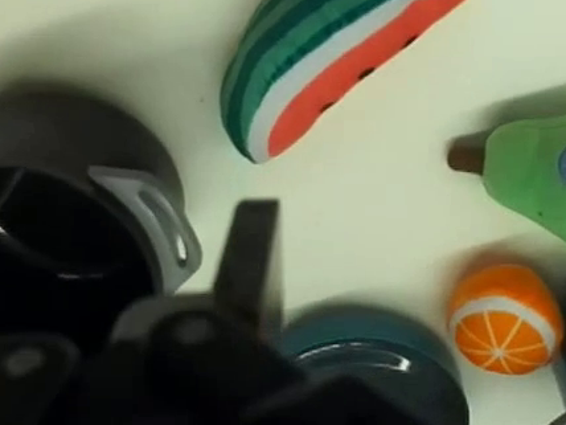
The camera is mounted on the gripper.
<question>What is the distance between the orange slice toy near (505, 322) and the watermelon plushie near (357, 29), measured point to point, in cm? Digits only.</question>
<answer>17.8</answer>
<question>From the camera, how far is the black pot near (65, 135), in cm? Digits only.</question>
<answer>39.5</answer>
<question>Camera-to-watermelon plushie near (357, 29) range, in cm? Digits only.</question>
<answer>37.6</answer>
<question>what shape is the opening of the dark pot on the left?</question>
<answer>round</answer>
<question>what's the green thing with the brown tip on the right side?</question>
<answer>it looks like a soft toy bottle.</answer>
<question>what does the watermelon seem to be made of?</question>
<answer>soft plush fabric</answer>
